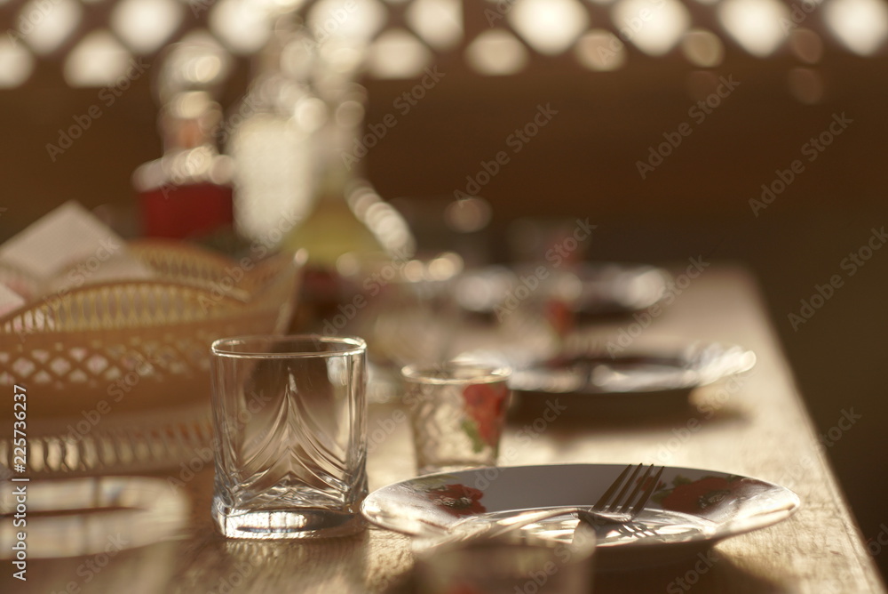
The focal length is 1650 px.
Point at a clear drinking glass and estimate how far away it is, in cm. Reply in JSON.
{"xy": [289, 435], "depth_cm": 78.6}
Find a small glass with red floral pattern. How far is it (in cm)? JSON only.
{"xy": [455, 413], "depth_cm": 89.9}
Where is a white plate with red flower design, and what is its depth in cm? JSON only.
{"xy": [579, 485], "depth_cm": 80.2}
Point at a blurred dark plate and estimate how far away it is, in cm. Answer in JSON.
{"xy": [630, 376], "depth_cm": 114.4}
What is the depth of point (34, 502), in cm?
84.1
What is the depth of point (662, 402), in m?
1.061
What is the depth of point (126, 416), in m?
0.883
